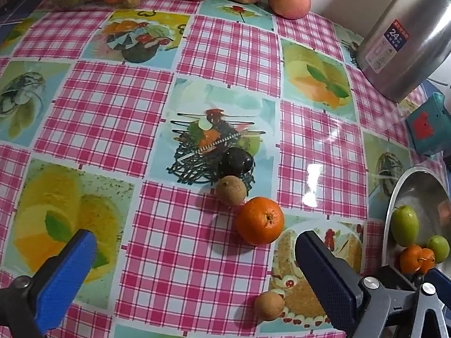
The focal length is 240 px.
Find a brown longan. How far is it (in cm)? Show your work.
Position in the image: (231, 191)
Edges: (216, 183), (245, 198)
Apparent span = √((245 - 216)² + (198 - 183)²) = 33 px
Real span ≈ 2.7 cm
Distance from the camera = focal length · real span / apparent span = 240 · 2.7 / 33 = 19.6 cm
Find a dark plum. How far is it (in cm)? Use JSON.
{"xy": [237, 161], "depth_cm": 20.4}
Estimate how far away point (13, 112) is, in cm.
21.9
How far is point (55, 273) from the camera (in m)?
0.070
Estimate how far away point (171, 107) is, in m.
0.239
